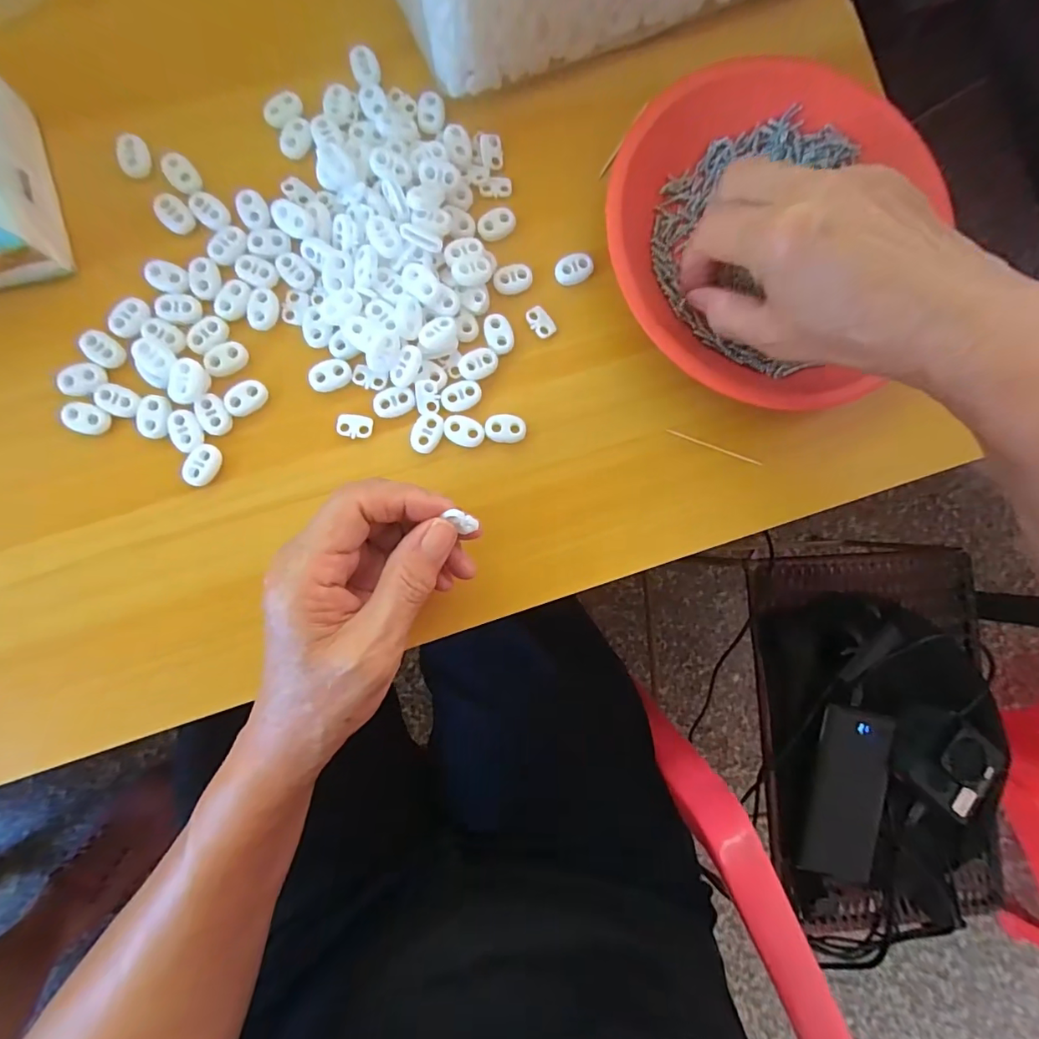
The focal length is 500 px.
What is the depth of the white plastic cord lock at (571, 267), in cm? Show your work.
Edge pixels: (554, 269), (594, 269)
Real span ≈ 2.3 cm
Apparent span = 594 - 554 = 40 px
Distance = focal length * real span / apparent span = 500 * 2.3 / 40 = 28.8 cm
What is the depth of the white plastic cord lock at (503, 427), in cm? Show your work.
Edge pixels: (484, 428), (526, 428)
Real span ≈ 2.3 cm
Apparent span = 526 - 484 = 42 px
Distance = focal length * real span / apparent span = 500 * 2.3 / 42 = 27.4 cm
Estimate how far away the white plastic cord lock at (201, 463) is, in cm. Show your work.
Edge pixels: (202, 443), (202, 487)
Real span ≈ 2.3 cm
Apparent span = 487 - 443 = 44 px
Distance = focal length * real span / apparent span = 500 * 2.3 / 44 = 26.1 cm
